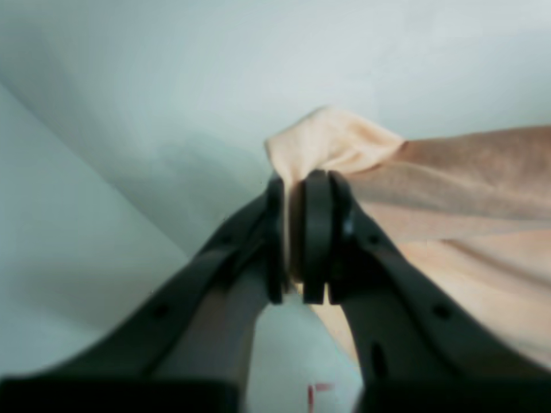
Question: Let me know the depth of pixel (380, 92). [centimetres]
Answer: Seen from the camera, pixel (380, 92) lies at a depth of 47.0 centimetres.

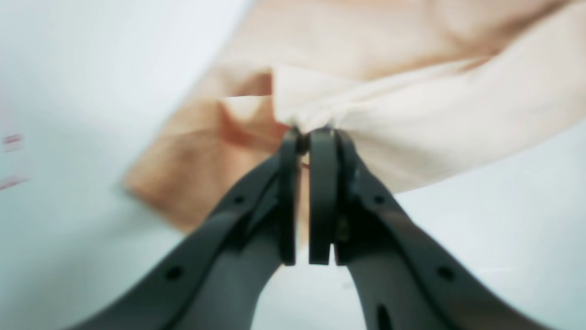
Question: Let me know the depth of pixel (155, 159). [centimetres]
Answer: Seen from the camera, pixel (155, 159) lies at a depth of 26.0 centimetres.

